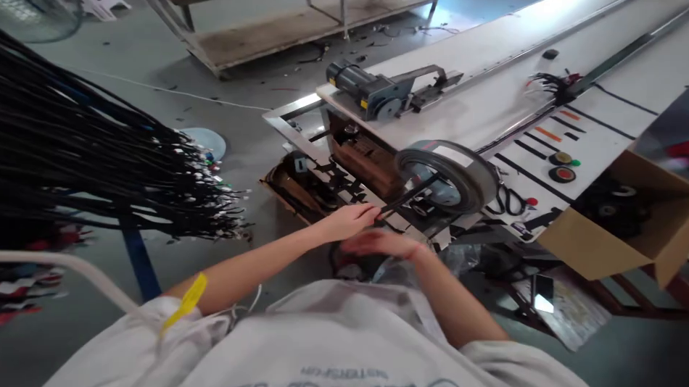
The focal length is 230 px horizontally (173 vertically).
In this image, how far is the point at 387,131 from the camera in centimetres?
62.2

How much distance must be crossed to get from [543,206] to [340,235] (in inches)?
21.53

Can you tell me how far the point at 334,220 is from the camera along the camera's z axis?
385mm

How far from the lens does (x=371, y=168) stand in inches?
32.64

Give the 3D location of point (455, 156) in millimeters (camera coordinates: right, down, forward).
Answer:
(196, -86, 381)

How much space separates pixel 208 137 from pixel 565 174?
6.150 ft

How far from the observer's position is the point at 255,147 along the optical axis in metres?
1.55

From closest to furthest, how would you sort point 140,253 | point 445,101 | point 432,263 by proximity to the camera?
point 432,263 < point 445,101 < point 140,253

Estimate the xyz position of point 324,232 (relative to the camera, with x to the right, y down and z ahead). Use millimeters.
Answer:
(-28, 77, 364)

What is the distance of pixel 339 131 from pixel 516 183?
2.023ft

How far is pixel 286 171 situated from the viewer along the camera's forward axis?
42.74 inches

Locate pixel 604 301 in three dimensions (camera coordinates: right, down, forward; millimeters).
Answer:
(1166, 636, 999)

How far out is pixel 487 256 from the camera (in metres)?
1.27

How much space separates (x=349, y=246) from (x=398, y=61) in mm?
910

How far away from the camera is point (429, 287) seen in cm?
37.5

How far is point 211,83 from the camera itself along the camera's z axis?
186.3 centimetres

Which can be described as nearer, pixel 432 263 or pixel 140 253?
pixel 432 263

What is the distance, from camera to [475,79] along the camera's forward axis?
26.91 inches

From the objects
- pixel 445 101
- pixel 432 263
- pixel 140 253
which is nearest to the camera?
pixel 432 263

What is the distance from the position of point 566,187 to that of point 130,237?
134.0cm

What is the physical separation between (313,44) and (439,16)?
1401mm

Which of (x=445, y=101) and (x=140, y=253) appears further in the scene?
(x=140, y=253)
